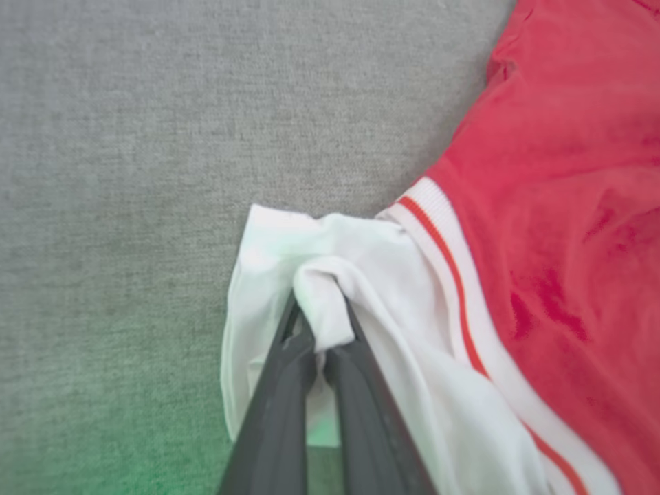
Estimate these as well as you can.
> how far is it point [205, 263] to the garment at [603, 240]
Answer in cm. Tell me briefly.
A straight line from point [205, 263] to the garment at [603, 240] would be 14.2 centimeters long.
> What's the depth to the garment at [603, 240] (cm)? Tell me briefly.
Measured from the camera, the garment at [603, 240] is 12.7 centimeters away.
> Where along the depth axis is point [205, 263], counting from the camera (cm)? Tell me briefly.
Seen from the camera, point [205, 263] lies at a depth of 10.1 centimeters.
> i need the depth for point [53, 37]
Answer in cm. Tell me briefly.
Point [53, 37] lies at roughly 11.5 centimeters from the camera.
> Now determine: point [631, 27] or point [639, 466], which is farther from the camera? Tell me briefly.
Looking at point [631, 27] and point [639, 466], the one further back is point [631, 27].
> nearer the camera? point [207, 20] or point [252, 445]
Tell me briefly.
From the camera's viewpoint, the closer of point [207, 20] and point [252, 445] is point [252, 445].
